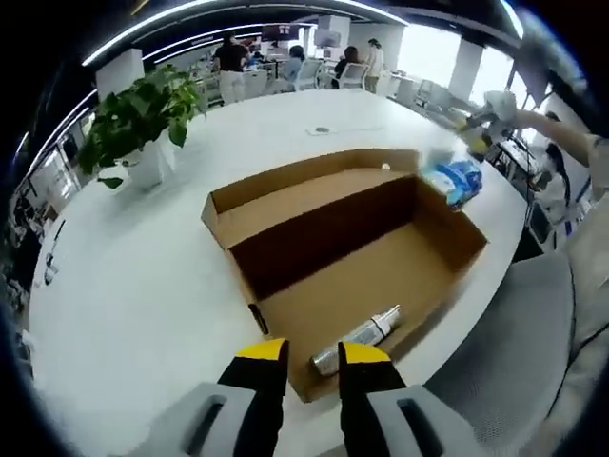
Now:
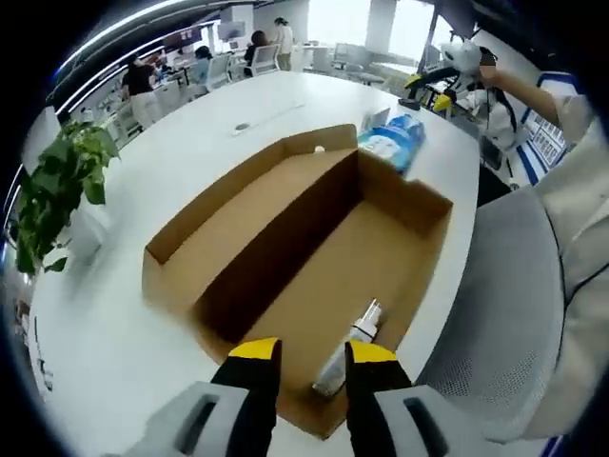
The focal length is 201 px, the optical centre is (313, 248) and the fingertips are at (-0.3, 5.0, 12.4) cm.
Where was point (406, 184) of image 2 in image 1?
[452, 214]
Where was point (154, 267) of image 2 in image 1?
[213, 211]
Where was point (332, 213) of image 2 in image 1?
[382, 223]
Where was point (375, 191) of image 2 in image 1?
[424, 217]
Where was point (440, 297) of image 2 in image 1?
[455, 326]
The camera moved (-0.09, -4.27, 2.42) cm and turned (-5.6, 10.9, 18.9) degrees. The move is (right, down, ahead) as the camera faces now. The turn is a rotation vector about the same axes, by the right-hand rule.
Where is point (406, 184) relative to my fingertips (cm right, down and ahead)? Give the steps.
In image 1: (452, 214)
Lens distortion: too large to triangulate
Estimated depth ≈ 24.0 cm
Right of the camera ≈ 12.5 cm
Down from the camera ≈ -8.7 cm
Offset = (right, down, depth) - fingertips = (12.5, -8.7, 24.0) - (-0.3, 5.0, 12.4) = (12.8, -13.7, 11.6) cm
If I closed now, would that point be between the fingertips? no
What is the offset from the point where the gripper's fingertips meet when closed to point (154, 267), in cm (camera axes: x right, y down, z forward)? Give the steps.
In image 1: (213, 211)
Lens distortion: too large to triangulate
Estimated depth ≈ 19.8 cm
Right of the camera ≈ -20.5 cm
Down from the camera ≈ 2.3 cm
Offset = (right, down, depth) - fingertips = (-20.5, 2.3, 19.8) - (-0.3, 5.0, 12.4) = (-20.2, -2.7, 7.4) cm
If I closed now, would that point be between the fingertips? no
